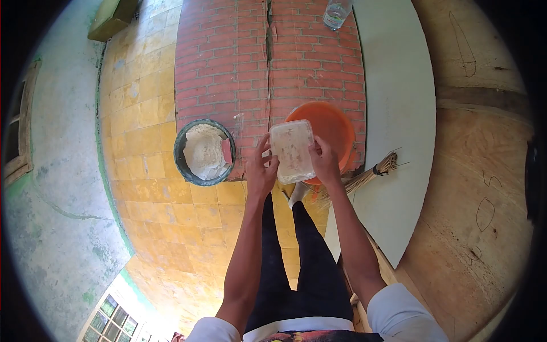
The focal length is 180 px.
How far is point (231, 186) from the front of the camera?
1191 millimetres

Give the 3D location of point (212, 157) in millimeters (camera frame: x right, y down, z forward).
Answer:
(-236, -86, 668)

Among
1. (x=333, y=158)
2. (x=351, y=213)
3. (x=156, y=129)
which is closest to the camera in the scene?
(x=351, y=213)

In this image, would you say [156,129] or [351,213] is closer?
[351,213]

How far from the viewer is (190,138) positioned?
63.9 cm

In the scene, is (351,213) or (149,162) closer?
(351,213)

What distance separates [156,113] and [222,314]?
124.3 cm

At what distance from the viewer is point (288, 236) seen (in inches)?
50.80

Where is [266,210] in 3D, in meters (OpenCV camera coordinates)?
(-0.026, 0.156, 0.883)

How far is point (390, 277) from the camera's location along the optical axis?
453mm

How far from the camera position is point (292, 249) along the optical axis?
1.332 meters

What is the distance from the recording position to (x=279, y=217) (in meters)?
1.238

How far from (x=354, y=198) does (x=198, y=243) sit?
1.244 m

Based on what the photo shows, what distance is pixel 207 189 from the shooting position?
116.4 centimetres

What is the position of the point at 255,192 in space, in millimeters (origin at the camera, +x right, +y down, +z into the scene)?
(-37, 29, 401)

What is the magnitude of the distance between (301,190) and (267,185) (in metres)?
0.721

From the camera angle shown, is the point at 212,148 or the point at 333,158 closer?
the point at 333,158

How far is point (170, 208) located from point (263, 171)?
1139mm

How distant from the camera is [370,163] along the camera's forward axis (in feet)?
2.165

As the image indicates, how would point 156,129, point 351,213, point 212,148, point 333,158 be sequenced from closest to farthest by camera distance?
point 351,213, point 333,158, point 212,148, point 156,129

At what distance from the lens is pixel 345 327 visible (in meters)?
0.332

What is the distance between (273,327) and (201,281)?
1498 millimetres

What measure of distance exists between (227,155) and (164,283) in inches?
76.91
